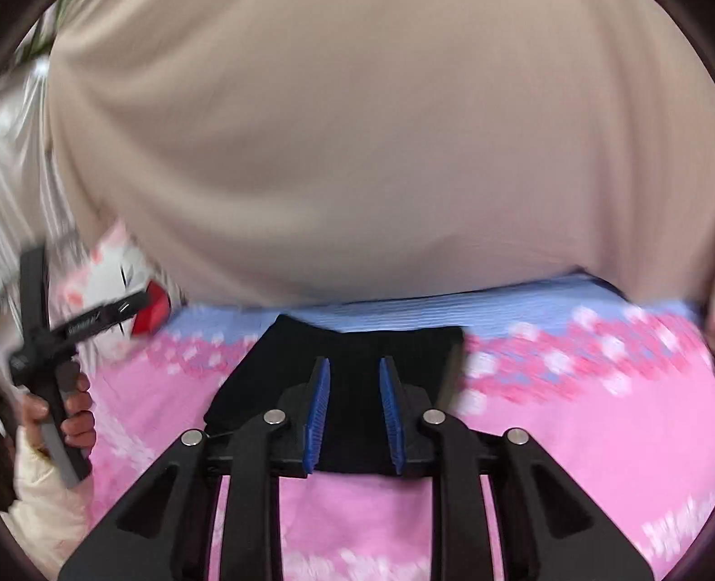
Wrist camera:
* **distance from camera to the point at 188,247:** 49.2cm
* **extra camera distance the point at 230,325 compared to the point at 314,73:** 35.4cm
* **distance from camera to the point at 376,91:** 20.8cm
* **depth at the point at 553,332:** 28.4cm
